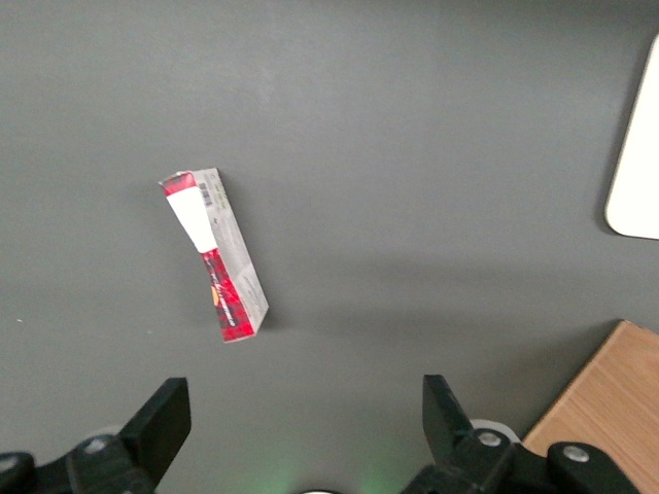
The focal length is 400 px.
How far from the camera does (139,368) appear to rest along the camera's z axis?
62.5cm

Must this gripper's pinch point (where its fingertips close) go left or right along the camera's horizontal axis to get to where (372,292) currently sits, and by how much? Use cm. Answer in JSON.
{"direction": "right", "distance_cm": 7.0}

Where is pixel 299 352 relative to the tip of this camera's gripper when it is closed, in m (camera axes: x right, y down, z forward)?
(-0.039, 0.100, 0.446)

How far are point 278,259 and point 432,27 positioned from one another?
36.2 centimetres

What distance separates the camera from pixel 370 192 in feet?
1.789

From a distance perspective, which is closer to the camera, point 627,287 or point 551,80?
point 551,80

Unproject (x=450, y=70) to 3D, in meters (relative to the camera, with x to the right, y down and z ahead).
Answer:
(0.149, -0.230, 0.503)

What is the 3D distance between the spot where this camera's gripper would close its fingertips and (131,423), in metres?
0.067

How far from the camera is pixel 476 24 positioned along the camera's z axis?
48.9 centimetres

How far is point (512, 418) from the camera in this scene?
2.051ft

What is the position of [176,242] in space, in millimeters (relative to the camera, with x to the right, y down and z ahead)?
(-223, -14, 572)

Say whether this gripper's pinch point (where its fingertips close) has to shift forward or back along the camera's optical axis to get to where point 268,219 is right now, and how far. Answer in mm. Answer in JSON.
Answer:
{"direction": "forward", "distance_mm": 396}

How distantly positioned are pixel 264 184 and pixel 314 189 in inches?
2.74

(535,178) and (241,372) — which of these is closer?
(535,178)

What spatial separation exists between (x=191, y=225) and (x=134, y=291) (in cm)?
20.3

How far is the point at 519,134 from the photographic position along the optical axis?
0.520 metres

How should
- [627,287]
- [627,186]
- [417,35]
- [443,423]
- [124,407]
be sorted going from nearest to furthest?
[443,423]
[417,35]
[627,186]
[627,287]
[124,407]

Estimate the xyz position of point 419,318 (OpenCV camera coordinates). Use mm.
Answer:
(129, 98, 589)

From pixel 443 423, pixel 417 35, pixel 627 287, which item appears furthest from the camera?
pixel 627 287

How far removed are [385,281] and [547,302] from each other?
0.237 meters

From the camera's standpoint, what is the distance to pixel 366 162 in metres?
0.535

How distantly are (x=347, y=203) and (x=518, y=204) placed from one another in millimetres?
233

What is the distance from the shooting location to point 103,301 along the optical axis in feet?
1.961

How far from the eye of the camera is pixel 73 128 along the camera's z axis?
0.535m

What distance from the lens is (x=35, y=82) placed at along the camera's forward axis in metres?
0.521

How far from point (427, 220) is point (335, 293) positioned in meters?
0.168

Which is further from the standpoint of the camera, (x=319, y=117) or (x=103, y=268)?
(x=103, y=268)
